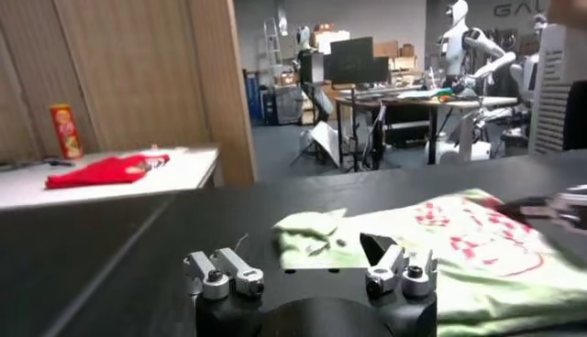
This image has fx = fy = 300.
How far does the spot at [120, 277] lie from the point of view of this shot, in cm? 39.2 cm
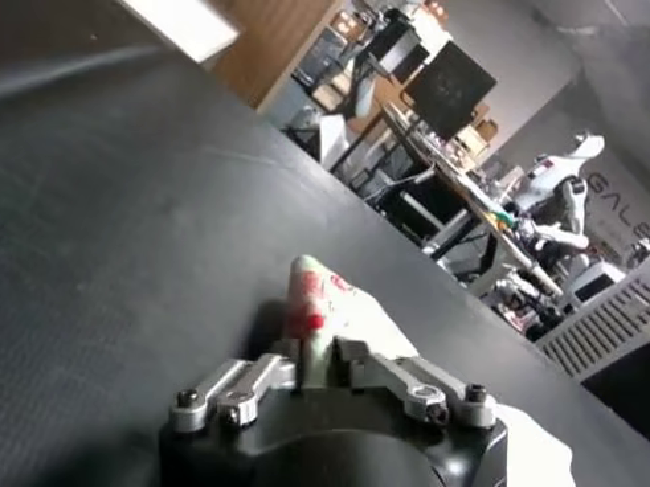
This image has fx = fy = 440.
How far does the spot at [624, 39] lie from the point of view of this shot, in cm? 652.5 cm
